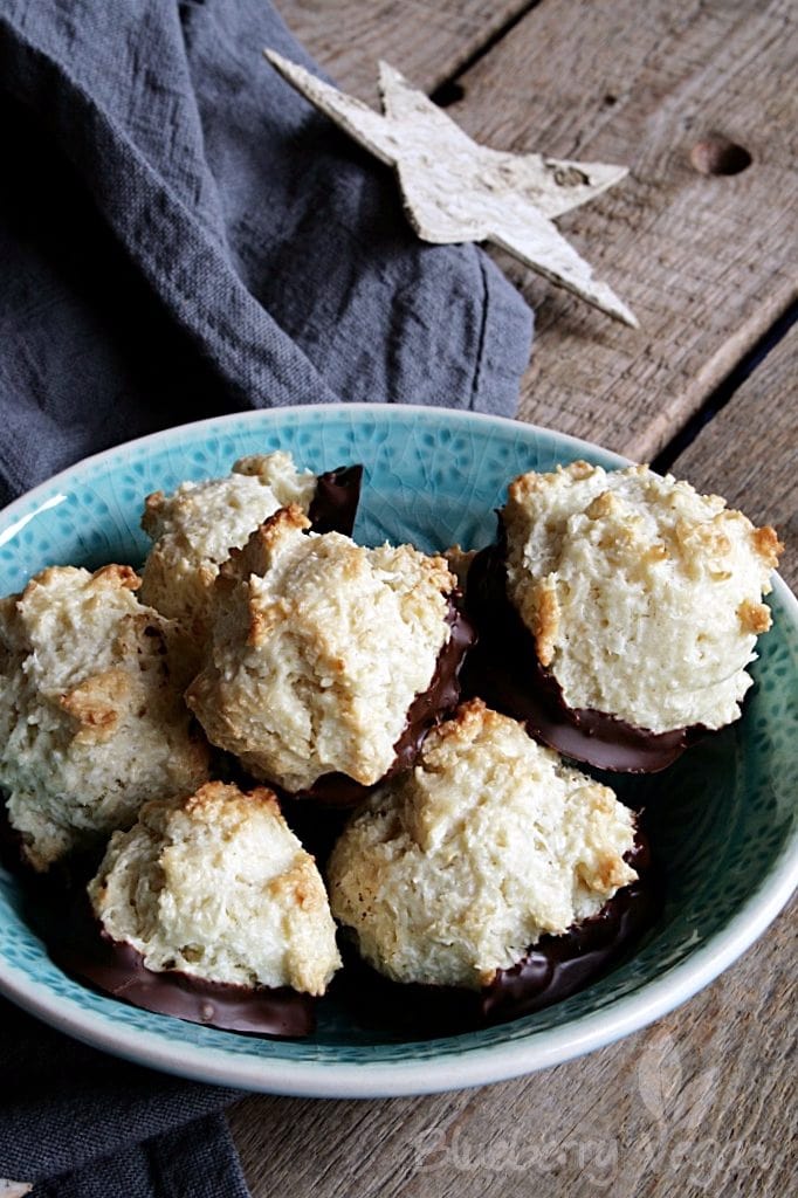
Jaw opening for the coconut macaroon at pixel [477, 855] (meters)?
0.044
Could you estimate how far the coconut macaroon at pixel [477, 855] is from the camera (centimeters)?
30.5
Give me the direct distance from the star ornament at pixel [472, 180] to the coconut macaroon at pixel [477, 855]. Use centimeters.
20.9
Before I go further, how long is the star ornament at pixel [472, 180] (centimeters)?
10.3
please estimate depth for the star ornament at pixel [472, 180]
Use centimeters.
46.7
